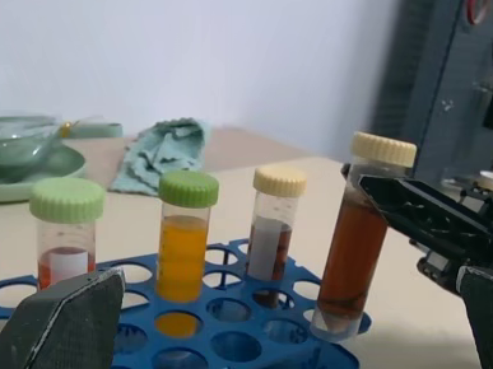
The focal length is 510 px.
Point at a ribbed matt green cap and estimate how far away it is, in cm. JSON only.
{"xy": [60, 200], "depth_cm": 23.1}
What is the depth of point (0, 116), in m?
0.65
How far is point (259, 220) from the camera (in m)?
0.33
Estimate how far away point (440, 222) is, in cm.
25.7
